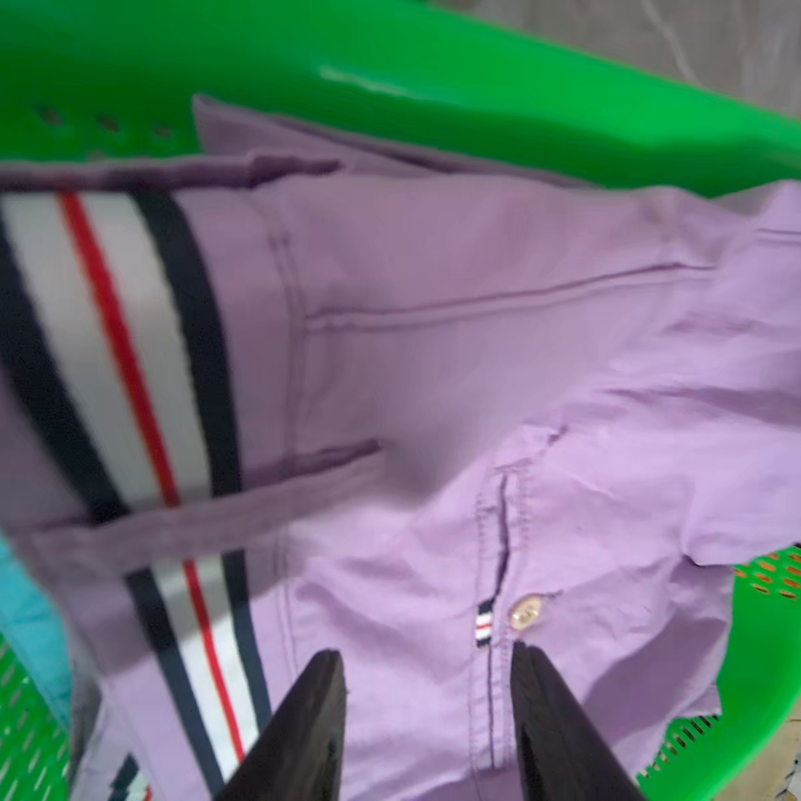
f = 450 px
the cloth at (493, 488) offset from fingertips ... right 0.7 inches / up 0.3 inches / forward 1.8 inches
L/R offset to the pale button ... right 1.3 inches
the pale button distance from viewpoint ... 6.4 inches
